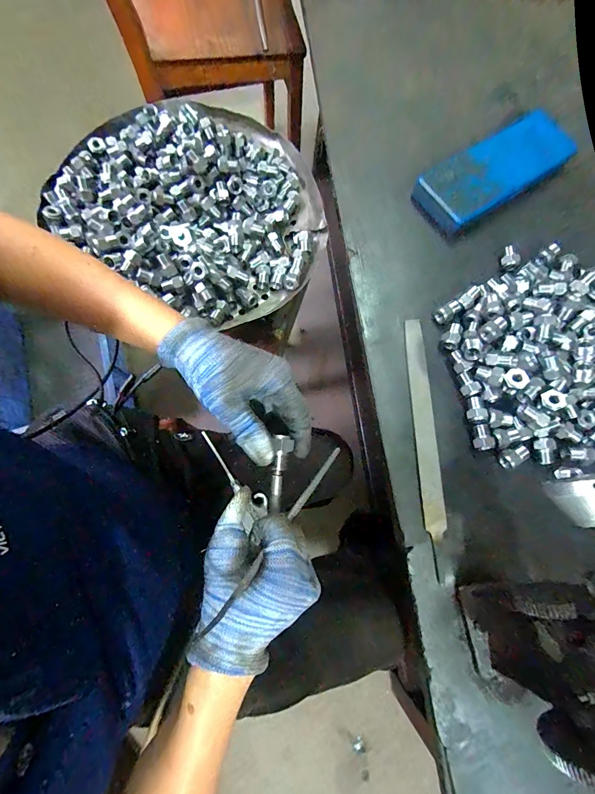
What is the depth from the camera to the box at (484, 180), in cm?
48.7
